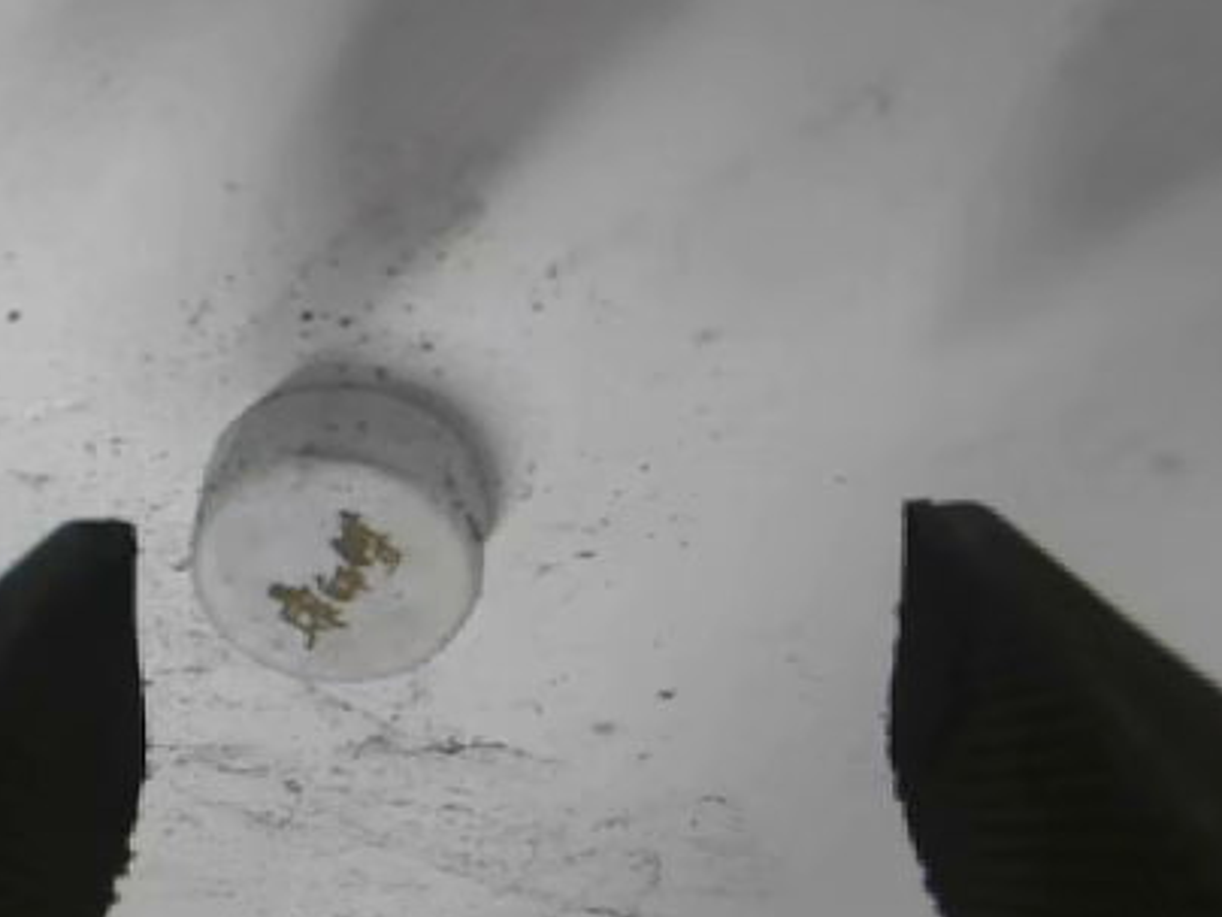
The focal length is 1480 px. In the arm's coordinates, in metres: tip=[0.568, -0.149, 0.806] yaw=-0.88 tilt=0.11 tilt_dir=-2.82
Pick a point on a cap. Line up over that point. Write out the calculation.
Cap: at (343, 531)
Spot straight below the gripper: (532, 410)
Offset right in the image ≈ -0.017 m
Offset up in the image ≈ -0.005 m
Image right, in the arm's axes = (cos(yaw), sin(yaw)) = (cos(-0.88), sin(-0.88)) = (0.637, -0.771)
Image up, in the arm's axes = (-sin(yaw), cos(yaw)) = (0.771, 0.637)
Move = offset right × image right + offset up × image up = -0.017 × (0.637, -0.771) + (-0.005) × (0.771, 0.637) = (-0.015, 0.010) m
New position = tip + move = (0.568, -0.149) + (-0.015, 0.010) = (0.553, -0.139) m
Distance to move = √((-0.015)² + 0.010²) = 0.018 m
Already lined up (within 0.02 m)? 0.018 < 0.02, so yes
